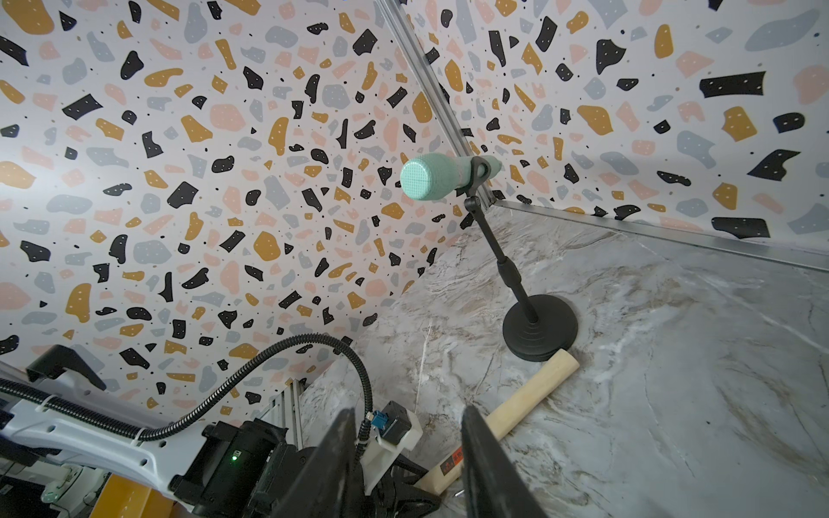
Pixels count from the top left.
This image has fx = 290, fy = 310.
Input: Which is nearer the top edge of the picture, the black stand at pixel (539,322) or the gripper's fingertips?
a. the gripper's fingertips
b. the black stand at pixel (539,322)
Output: b
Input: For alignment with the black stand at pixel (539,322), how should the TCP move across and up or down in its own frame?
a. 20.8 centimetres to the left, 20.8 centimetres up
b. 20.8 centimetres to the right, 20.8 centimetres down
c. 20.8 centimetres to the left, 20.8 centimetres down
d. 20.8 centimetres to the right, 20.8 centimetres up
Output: b
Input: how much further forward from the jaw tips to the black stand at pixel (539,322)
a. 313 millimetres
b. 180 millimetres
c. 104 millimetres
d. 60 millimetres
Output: a
